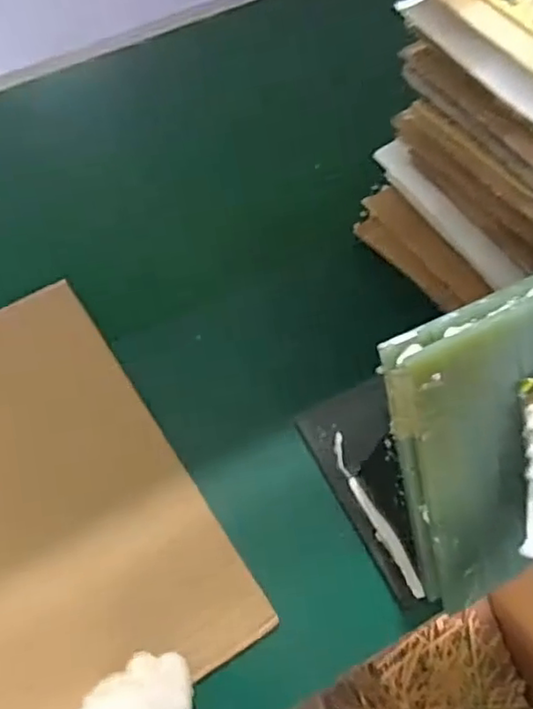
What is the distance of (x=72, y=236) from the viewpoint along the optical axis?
30.37 inches

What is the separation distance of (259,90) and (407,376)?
576mm

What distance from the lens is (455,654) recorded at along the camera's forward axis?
1150 mm

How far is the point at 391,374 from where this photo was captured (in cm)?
42.7

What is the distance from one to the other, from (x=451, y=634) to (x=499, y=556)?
0.743 m

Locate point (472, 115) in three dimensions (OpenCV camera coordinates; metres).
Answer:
(0.159, -0.185, 0.513)

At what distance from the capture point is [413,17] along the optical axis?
0.501 m

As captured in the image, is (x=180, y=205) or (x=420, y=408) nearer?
(x=420, y=408)

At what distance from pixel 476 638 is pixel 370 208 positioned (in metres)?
0.919

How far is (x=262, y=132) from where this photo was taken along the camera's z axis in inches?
34.10

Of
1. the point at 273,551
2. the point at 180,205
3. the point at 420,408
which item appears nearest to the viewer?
the point at 420,408

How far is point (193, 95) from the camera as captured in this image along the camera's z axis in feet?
2.710

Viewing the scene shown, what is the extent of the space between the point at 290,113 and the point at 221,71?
0.106 metres

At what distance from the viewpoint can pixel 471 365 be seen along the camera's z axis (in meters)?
0.438

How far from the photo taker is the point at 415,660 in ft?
3.698

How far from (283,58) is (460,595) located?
0.696 metres

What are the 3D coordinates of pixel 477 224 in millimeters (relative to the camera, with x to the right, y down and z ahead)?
(184, -112, 572)

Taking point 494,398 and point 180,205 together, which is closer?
point 494,398

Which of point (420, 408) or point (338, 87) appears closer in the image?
point (420, 408)

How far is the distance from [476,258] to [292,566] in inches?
13.28

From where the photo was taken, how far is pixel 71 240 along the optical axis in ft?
2.531

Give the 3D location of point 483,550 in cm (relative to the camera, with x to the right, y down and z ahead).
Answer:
(17.6, 16.3, 50.6)

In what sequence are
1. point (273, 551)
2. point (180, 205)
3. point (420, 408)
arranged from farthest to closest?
point (180, 205), point (273, 551), point (420, 408)
